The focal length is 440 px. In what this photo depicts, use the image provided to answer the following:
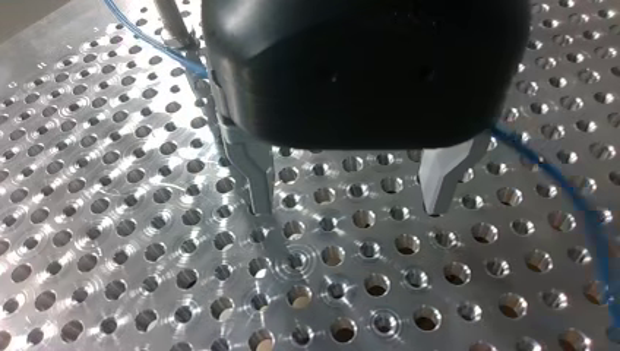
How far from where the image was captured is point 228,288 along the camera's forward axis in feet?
0.55

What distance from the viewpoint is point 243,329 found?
157 mm

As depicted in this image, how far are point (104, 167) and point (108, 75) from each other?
0.07 meters

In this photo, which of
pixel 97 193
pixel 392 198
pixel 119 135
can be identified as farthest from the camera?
pixel 119 135

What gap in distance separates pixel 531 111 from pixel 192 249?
15.7 centimetres

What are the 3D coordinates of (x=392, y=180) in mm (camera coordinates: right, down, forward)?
(33, -4, 187)

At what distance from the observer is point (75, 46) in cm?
27.8

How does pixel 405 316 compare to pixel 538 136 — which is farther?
pixel 538 136

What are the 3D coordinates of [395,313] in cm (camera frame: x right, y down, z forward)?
(2.8, 4.3, 15.3)

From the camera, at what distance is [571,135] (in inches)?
7.33

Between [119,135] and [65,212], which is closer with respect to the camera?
[65,212]

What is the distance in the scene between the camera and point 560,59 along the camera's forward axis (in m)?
0.21

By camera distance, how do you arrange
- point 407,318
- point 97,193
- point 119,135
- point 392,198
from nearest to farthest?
point 407,318
point 392,198
point 97,193
point 119,135

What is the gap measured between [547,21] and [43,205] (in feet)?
0.86

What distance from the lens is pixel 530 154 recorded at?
0.18 meters

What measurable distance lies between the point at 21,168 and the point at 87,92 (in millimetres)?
55

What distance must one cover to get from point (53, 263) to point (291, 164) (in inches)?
4.23

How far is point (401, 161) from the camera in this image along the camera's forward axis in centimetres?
19.0

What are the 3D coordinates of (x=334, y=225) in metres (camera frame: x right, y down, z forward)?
(0.008, 0.015, 0.180)

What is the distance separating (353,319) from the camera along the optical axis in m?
0.15

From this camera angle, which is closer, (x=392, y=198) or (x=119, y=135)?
(x=392, y=198)

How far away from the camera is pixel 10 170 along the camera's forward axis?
0.22 meters

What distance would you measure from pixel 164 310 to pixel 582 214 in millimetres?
159
